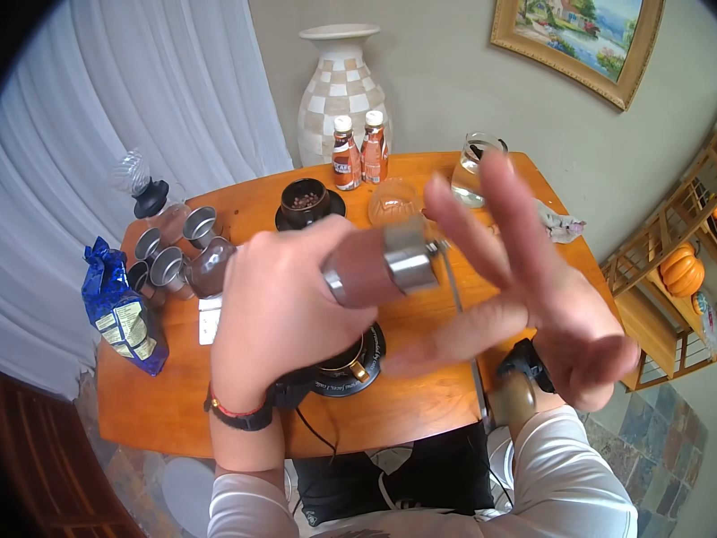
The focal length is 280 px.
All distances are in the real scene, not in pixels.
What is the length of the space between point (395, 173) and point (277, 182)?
0.932 feet

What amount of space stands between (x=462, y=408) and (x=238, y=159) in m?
1.509

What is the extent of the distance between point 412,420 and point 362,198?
16.30 inches

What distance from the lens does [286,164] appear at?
5.029 feet

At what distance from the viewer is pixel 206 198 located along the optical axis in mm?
586

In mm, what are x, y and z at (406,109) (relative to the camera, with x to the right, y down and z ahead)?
(191, -680, 1015)

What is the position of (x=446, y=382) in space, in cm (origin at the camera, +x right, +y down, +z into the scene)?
(13.2, 17.2, 37.7)

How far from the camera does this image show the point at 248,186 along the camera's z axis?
610mm

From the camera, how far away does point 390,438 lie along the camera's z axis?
1.126 ft

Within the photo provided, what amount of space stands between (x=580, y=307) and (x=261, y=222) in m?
0.592

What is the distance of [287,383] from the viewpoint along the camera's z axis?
8.98 inches

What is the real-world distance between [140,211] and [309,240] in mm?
531

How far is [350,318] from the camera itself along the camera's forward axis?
0.185m

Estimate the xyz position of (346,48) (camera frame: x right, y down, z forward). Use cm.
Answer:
(-6.4, -80.8, 77.1)

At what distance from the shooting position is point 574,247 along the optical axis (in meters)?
0.481

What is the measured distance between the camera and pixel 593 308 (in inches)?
3.29

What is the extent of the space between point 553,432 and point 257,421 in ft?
1.023

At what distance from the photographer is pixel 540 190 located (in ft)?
1.851
